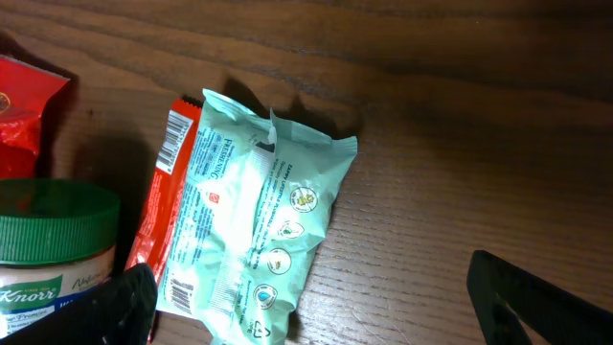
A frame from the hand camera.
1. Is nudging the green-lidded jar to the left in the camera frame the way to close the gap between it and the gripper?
No
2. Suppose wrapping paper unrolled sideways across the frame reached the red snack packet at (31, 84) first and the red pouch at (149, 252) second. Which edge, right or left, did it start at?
Left
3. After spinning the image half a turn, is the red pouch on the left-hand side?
No
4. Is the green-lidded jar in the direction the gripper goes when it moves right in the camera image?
No
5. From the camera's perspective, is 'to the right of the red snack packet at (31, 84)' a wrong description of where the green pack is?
No
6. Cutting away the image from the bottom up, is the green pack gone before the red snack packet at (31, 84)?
Yes
